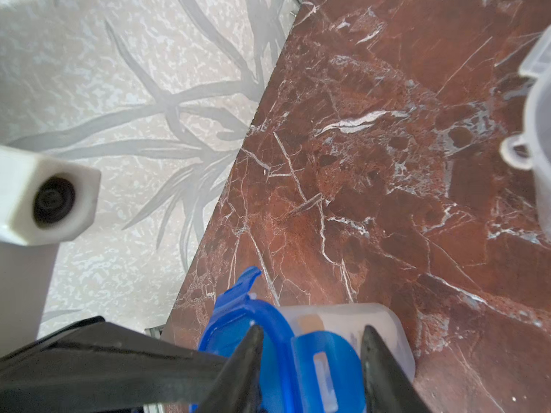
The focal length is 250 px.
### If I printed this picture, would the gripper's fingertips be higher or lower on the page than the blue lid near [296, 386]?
In the picture, the gripper's fingertips appear higher than the blue lid near [296, 386].

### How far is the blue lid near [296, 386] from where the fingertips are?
The fingertips are 2.3 centimetres from the blue lid near [296, 386].

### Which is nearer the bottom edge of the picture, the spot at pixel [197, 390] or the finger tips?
The spot at pixel [197, 390] is nearer the bottom of the picture than the finger tips.

